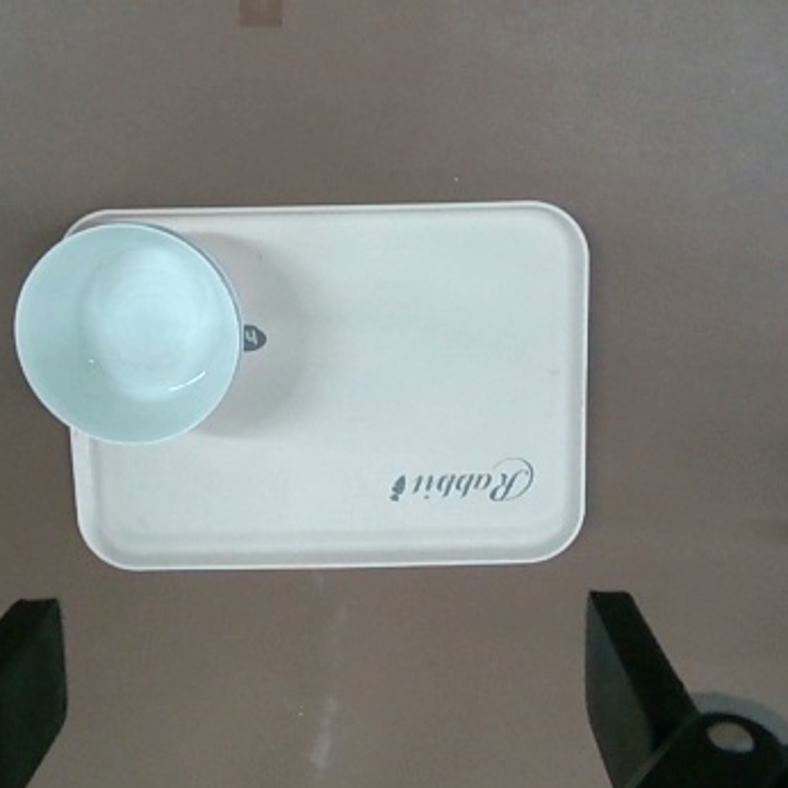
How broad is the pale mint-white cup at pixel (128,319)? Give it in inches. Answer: 4.6 inches
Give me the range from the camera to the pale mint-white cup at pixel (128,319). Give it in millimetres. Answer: 504 millimetres
